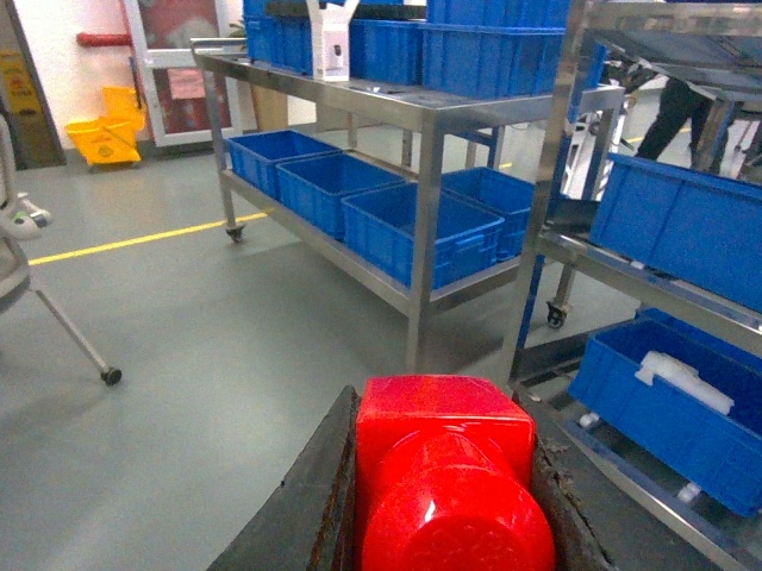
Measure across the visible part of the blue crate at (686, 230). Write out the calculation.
Actual size ~ 17.7 cm
Opposite edges: (675, 275), (702, 173)
Size in the image = sqrt((702 - 675)**2 + (275 - 173)**2) = 106 px
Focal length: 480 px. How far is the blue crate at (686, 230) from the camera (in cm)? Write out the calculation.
Depth = focal length * actual size / size in the image = 480 * 17.7 / 106 = 80.2 cm
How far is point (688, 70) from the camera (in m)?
1.008
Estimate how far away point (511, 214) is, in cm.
146.3
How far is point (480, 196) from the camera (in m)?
1.931
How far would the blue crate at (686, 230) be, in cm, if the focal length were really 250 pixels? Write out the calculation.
Depth = focal length * actual size / size in the image = 250 * 17.7 / 106 = 41.7 cm
